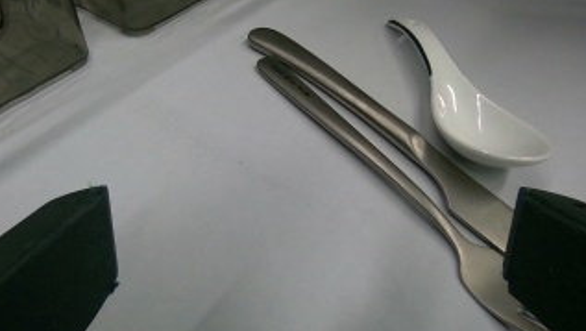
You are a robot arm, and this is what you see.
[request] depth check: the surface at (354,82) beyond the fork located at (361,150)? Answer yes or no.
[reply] yes
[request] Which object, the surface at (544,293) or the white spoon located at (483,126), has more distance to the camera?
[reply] white spoon located at (483,126)
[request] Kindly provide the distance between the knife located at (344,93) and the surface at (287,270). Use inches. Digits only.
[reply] 4
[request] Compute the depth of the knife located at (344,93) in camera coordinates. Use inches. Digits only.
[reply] 8
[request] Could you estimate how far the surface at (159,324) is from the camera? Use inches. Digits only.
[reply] 5
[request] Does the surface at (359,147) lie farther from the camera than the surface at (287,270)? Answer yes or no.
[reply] yes
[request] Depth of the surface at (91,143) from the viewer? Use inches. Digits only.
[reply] 6
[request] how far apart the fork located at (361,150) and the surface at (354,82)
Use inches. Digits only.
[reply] 2
